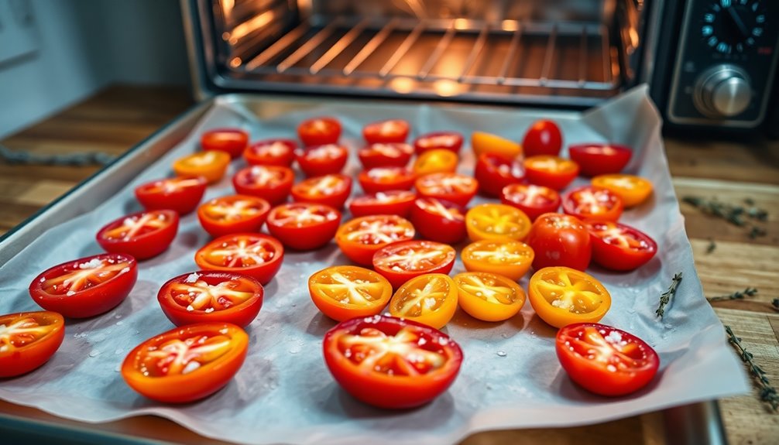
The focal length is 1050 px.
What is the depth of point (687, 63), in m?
0.71
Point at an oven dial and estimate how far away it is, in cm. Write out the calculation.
Pixel: (723, 92)
Edges: (694, 100), (751, 86)
Apparent size = √((751 - 694)² + (100 - 86)²) = 59 px
Physical size ≈ 3.9 cm
Distance from the camera = focal length · physical size / apparent size = 1050 · 3.9 / 59 = 69.4 cm
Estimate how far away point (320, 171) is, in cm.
71.2
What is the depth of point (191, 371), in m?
0.50
